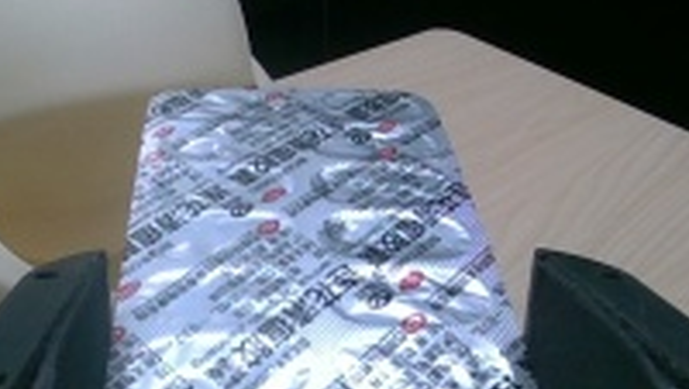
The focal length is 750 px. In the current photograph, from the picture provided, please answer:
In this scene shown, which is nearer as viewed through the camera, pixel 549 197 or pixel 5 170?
pixel 5 170

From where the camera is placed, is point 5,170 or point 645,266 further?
point 645,266

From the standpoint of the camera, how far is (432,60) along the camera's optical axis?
68.6 centimetres

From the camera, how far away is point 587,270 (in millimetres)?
95

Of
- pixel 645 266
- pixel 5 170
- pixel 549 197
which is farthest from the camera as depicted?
pixel 549 197

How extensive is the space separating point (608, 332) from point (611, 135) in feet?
1.840

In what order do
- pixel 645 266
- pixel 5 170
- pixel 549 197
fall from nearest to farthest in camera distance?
pixel 5 170, pixel 645 266, pixel 549 197

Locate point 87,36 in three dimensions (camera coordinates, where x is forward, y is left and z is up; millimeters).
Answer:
(192, 67, 41)

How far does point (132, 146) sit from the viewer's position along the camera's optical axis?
213 mm

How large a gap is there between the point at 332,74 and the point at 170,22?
0.439 m

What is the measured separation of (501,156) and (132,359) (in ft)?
1.620

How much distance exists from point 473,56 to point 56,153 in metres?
0.552

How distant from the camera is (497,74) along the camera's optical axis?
0.680 metres

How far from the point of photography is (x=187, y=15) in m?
0.211

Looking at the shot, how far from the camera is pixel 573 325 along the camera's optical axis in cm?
8.9

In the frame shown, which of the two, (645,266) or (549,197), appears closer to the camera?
(645,266)

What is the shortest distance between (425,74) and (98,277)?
0.592 meters

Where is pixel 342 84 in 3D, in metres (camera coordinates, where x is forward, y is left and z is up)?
(0.626, 0.004, 0.089)

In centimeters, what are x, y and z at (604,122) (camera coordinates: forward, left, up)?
(63.0, -20.3, 5.6)

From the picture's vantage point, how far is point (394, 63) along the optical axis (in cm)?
67.2

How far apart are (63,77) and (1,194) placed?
4.2cm

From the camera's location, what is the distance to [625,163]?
0.578m

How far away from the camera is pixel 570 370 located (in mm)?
90
